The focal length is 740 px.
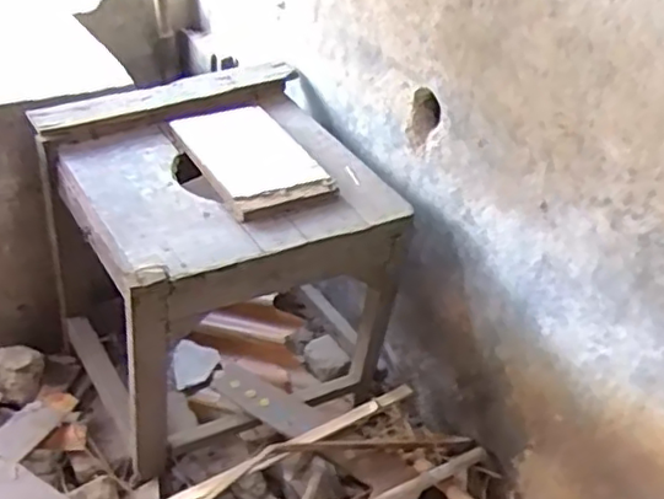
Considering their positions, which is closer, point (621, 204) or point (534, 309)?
point (621, 204)

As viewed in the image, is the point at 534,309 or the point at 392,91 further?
the point at 392,91

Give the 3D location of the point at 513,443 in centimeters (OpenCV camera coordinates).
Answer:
(27.2, 28.9, 111.2)

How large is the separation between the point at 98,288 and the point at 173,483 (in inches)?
14.92

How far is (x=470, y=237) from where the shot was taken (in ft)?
3.47

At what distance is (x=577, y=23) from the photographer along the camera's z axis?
2.701 ft

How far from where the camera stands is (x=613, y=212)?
0.84 m

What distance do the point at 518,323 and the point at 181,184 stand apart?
1.667 ft

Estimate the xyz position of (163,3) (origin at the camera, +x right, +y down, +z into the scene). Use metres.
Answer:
(-0.332, -0.487, 1.476)

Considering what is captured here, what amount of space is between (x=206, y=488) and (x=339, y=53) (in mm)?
691

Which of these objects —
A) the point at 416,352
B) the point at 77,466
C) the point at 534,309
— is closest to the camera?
the point at 534,309

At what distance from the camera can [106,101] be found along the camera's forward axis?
3.672ft

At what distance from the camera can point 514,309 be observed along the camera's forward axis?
1023 mm

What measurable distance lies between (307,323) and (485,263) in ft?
1.47

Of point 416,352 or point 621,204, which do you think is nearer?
point 621,204

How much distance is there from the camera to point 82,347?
1305 millimetres

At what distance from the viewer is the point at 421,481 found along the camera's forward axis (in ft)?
3.66

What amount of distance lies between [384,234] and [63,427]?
0.59m

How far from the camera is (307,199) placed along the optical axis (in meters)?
1.04

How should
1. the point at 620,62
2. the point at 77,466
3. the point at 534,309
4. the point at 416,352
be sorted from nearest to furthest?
the point at 620,62 → the point at 534,309 → the point at 77,466 → the point at 416,352

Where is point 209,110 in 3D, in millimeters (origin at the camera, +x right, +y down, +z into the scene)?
(-195, -221, 1184)

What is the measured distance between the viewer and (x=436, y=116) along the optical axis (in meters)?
1.07

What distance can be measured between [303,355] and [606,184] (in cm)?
70.5
